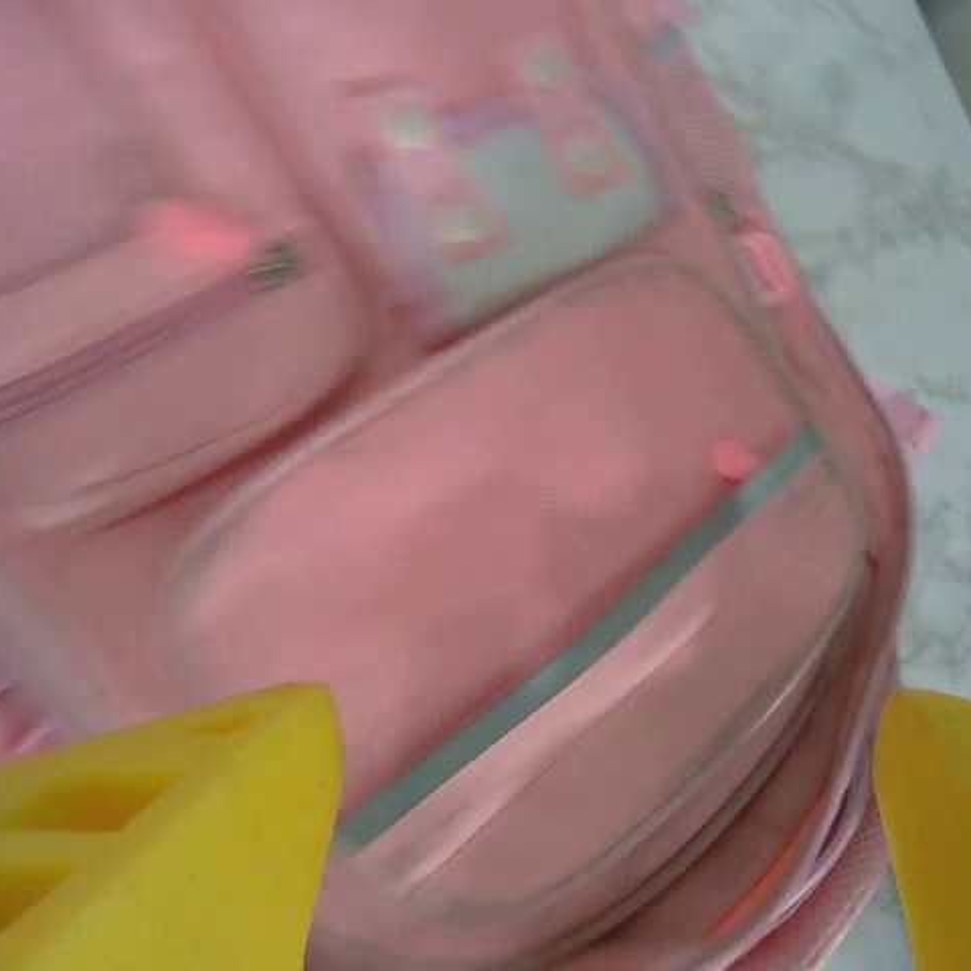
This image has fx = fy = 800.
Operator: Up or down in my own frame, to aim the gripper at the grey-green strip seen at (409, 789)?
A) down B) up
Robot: A)
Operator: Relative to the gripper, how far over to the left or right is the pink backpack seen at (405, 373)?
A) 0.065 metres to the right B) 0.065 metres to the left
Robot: B)
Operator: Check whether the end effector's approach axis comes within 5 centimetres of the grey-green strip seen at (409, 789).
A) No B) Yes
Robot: A)
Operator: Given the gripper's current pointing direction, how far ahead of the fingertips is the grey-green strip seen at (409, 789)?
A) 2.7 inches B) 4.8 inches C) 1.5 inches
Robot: A)
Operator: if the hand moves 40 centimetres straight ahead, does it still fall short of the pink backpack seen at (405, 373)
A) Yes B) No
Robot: B)
